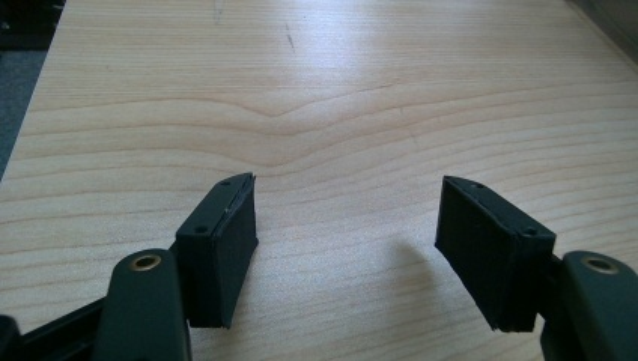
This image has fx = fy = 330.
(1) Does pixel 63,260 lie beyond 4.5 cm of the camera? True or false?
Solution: true
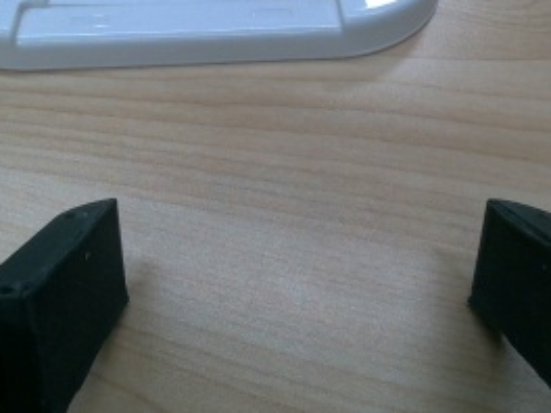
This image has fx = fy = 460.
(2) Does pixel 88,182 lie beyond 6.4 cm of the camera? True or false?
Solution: true
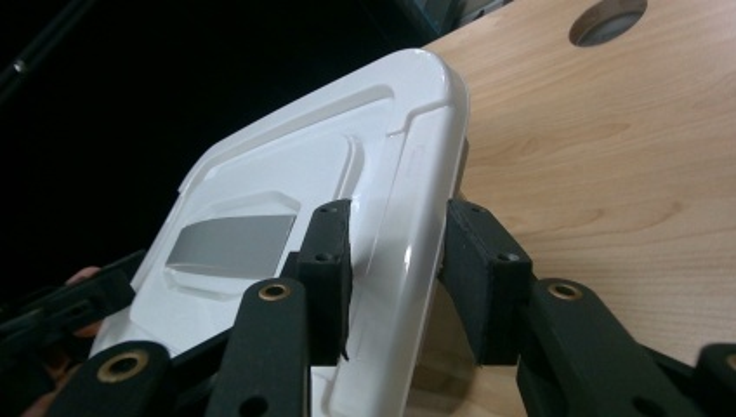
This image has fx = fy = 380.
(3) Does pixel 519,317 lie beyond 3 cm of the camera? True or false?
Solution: true
